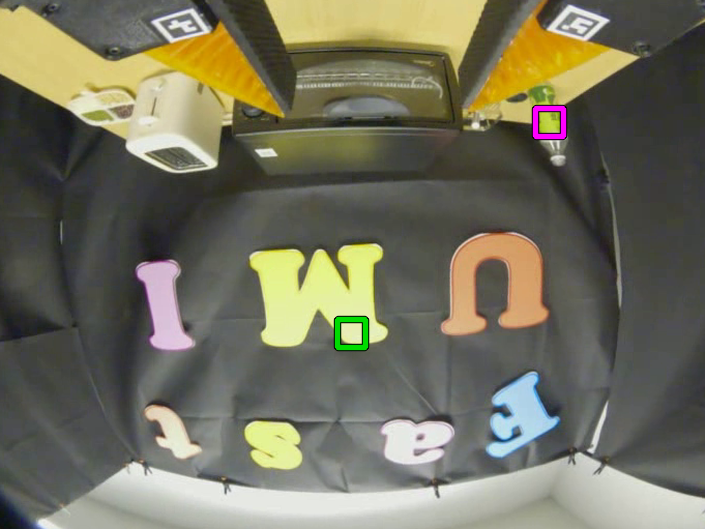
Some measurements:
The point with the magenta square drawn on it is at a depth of 51.0 cm.
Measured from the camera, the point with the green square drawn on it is 89.4 cm away.
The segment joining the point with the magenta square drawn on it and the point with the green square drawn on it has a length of 74.5 cm.
